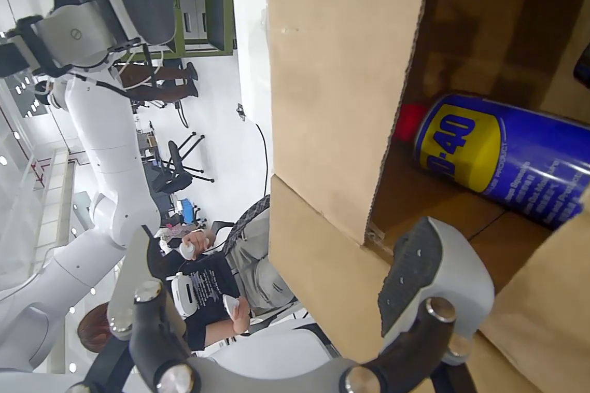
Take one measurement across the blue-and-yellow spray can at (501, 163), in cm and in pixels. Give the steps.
Physical size ≈ 5.9 cm
Opposite edges: (486, 197), (527, 110)
Apparent size = sqrt((527 - 486)^2 + (197 - 110)^2) = 96 px
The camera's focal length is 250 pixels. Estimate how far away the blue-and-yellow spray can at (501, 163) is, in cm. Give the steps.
Depth = focal length * physical size / apparent size = 250 * 5.9 / 96 = 15.4 cm
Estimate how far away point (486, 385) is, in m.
0.112
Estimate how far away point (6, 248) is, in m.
3.803
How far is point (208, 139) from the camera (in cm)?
294.0
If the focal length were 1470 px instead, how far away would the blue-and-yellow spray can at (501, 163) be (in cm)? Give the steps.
Depth = focal length * physical size / apparent size = 1470 * 5.9 / 96 = 90.3 cm
